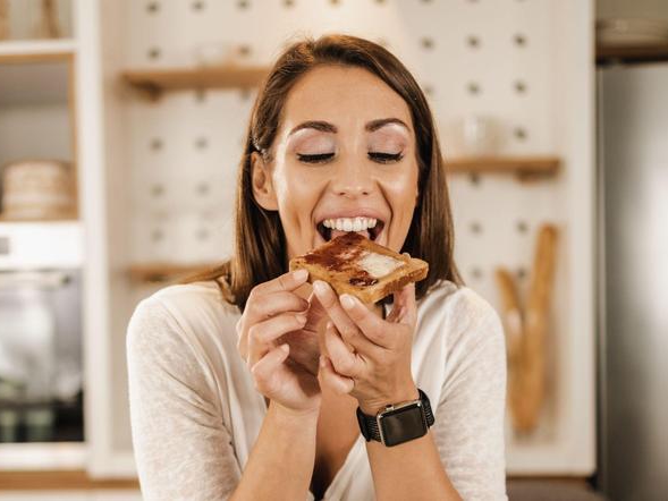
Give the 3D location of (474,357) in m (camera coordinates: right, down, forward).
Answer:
(0.28, 0.21, 1.42)

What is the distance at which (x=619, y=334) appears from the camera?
2673 millimetres

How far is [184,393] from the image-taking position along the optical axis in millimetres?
1263

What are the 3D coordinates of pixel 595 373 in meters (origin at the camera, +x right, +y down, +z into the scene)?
(1.02, 0.48, 2.76)

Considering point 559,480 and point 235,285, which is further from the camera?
point 559,480

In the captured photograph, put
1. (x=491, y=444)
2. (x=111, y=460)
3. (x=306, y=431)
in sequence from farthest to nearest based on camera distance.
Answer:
(x=111, y=460), (x=491, y=444), (x=306, y=431)

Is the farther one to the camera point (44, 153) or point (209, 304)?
point (44, 153)

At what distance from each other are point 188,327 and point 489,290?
6.25ft

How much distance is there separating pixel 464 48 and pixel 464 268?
3.03 feet

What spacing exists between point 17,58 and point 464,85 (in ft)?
5.79

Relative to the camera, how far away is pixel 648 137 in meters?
2.69

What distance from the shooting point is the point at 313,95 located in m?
1.26

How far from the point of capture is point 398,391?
1106 millimetres

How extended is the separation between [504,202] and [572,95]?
21.2 inches

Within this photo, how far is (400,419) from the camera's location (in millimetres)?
1110

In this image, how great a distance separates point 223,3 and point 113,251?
1164mm

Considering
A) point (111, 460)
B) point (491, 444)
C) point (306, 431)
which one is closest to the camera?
point (306, 431)

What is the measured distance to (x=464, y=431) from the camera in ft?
4.44

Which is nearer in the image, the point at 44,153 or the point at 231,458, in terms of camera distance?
the point at 231,458

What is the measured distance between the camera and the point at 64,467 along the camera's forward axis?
2.59m

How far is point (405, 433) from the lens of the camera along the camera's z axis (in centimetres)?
112

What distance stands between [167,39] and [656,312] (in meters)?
2.25

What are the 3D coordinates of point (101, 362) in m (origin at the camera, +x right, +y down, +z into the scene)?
(-0.85, 0.41, 2.58)
